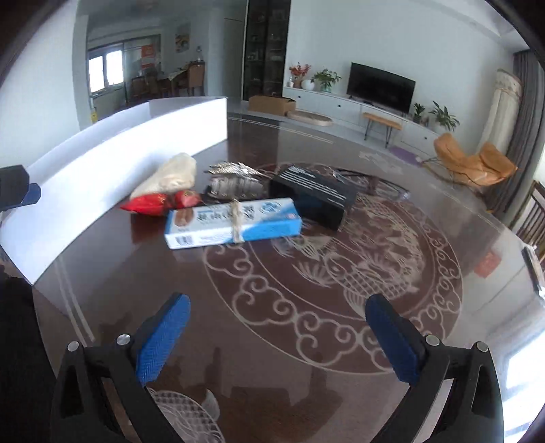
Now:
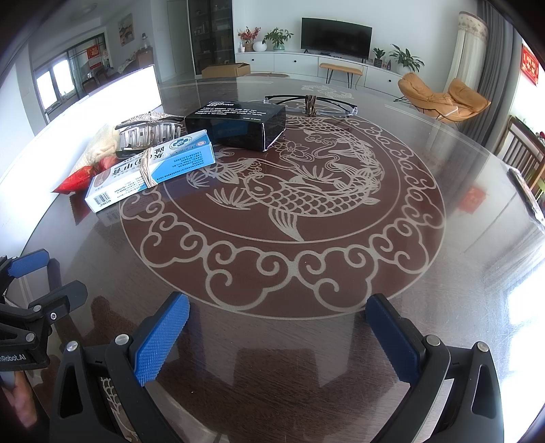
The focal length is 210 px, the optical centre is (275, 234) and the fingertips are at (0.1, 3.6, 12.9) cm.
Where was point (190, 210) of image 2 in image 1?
[279, 277]
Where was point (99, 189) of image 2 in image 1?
[184, 231]
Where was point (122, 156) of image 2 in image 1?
[205, 200]
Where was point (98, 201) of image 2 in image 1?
[179, 241]
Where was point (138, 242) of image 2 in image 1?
[229, 296]
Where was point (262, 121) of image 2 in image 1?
[345, 207]
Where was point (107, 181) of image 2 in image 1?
[193, 225]
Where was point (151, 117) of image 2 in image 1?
[239, 169]
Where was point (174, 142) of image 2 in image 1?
[263, 205]
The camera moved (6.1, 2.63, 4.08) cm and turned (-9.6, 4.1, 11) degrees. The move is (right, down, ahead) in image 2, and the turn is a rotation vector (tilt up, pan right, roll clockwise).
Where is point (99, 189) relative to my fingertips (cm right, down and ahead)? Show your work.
Match in image 1: (184, 231)
Lens distortion: too large to triangulate
Depth by eye ≈ 14.2 cm
Right of the camera ≈ -16.6 cm
Down from the camera ≈ -4.2 cm
From the fingertips = (right, down, depth) - fingertips = (-16.6, -4.2, 14.2) - (0.1, 3.6, 12.9) = (-16.7, -7.8, 1.3) cm
Is that point where the fingertips would close? no
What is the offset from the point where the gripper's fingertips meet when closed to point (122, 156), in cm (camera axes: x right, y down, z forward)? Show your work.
Match in image 1: (205, 200)
Lens distortion: too large to triangulate
Depth by eye ≈ 17.3 cm
Right of the camera ≈ -16.8 cm
Down from the camera ≈ -8.5 cm
From the fingertips = (right, down, depth) - fingertips = (-16.8, -8.5, 17.3) - (0.1, 3.6, 12.9) = (-16.9, -12.1, 4.4) cm
Is that point where the fingertips would close? no
